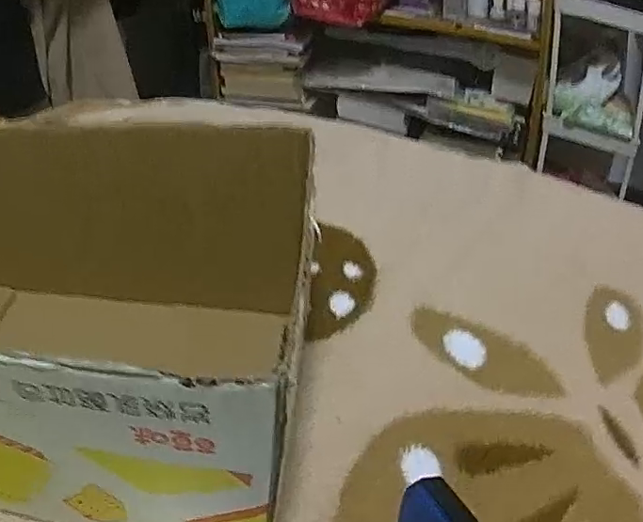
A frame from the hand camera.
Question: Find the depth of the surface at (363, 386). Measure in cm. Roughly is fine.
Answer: I'd say 28cm.

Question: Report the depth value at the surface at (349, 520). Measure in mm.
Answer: It's 220mm away.

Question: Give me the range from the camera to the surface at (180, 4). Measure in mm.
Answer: It's roughly 1186mm from the lens.

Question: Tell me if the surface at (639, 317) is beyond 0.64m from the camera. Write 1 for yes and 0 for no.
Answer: 0

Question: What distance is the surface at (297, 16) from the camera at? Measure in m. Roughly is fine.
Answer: The surface at (297, 16) sits about 1.09m away.

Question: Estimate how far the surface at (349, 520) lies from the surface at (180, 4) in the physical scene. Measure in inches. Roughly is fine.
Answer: ~48in

